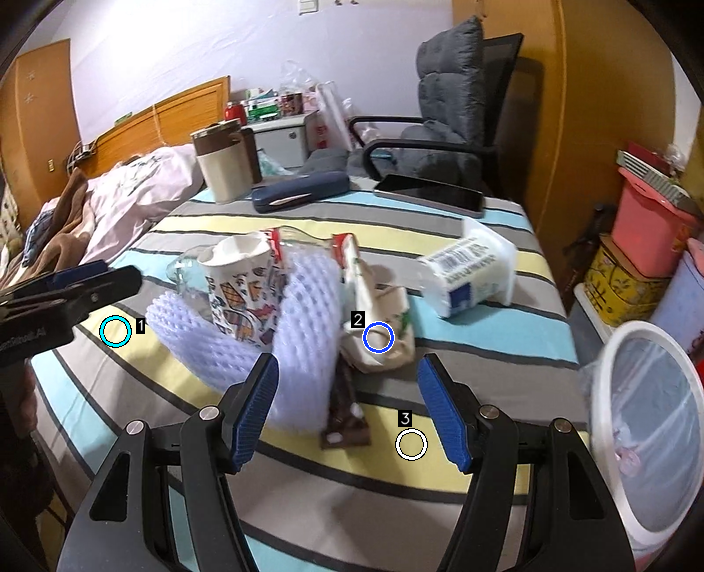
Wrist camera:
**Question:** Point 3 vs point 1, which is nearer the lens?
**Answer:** point 3

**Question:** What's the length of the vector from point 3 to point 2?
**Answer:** 65 mm

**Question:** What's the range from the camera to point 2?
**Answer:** 137 mm

